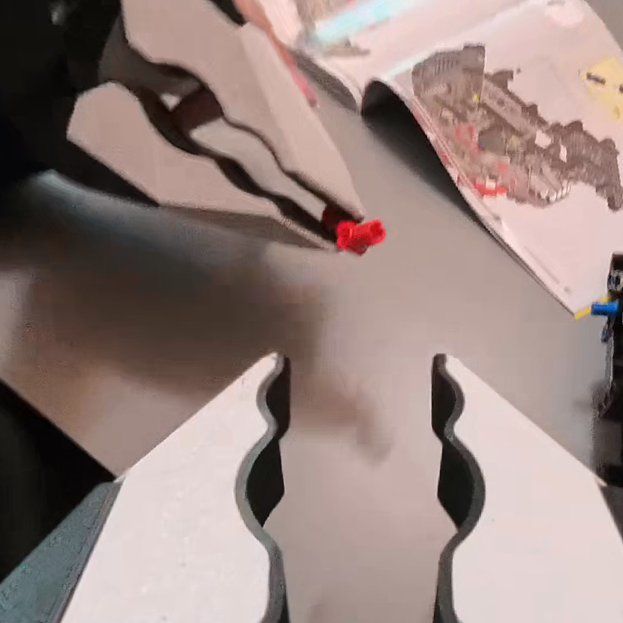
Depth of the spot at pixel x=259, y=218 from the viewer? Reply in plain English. The spot at pixel x=259, y=218 appears at a camera distance of 20.8 centimeters.
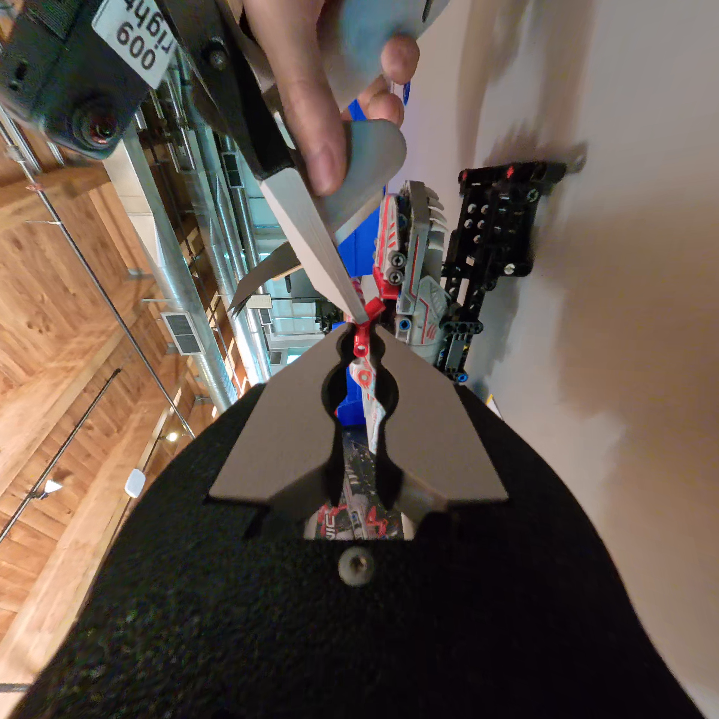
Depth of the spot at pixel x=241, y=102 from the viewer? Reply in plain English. The spot at pixel x=241, y=102 appears at a camera distance of 10.2 centimeters.
